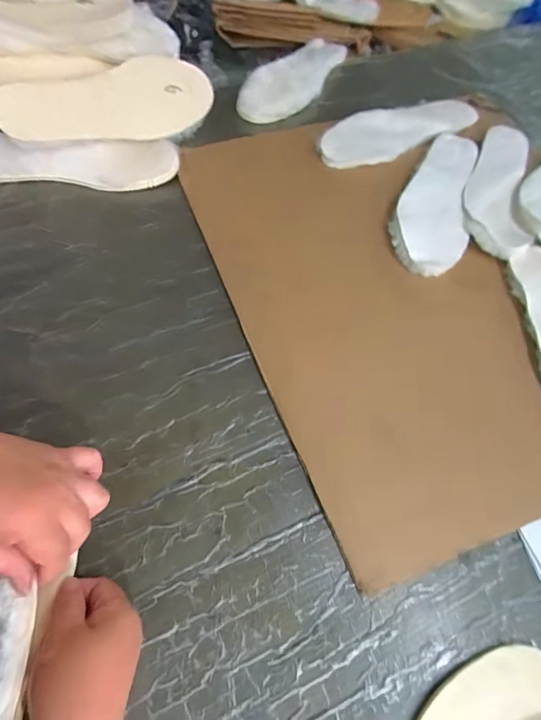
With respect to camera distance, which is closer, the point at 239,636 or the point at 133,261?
the point at 239,636

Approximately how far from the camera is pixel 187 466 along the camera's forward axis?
1.294ft

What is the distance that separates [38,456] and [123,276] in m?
0.257

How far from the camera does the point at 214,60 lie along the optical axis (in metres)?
0.698

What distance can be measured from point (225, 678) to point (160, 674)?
50 millimetres

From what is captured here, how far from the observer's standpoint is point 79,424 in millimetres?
401

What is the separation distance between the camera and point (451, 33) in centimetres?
81.6

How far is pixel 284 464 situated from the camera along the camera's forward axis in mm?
405

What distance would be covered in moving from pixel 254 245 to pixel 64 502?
1.173ft

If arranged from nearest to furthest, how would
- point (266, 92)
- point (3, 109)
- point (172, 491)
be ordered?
point (172, 491) < point (3, 109) < point (266, 92)

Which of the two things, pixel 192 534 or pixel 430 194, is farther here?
pixel 430 194

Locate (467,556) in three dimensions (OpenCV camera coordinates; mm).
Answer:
(179, 178, 377)

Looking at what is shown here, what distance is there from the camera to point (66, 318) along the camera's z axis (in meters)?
0.458

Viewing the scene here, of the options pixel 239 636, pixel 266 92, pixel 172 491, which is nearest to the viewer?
pixel 239 636

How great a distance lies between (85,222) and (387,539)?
1.647 ft

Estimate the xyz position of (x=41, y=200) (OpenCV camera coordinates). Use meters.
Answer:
(-0.294, -0.205, 0.533)

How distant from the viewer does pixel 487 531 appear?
38.3cm

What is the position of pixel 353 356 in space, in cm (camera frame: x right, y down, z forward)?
(10.0, -0.4, 49.8)

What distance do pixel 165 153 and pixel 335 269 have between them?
268 millimetres

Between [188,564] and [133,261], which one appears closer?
[188,564]

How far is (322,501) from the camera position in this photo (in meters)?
0.392

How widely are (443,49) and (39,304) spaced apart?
0.840 metres

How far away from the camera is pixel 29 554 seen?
271 mm
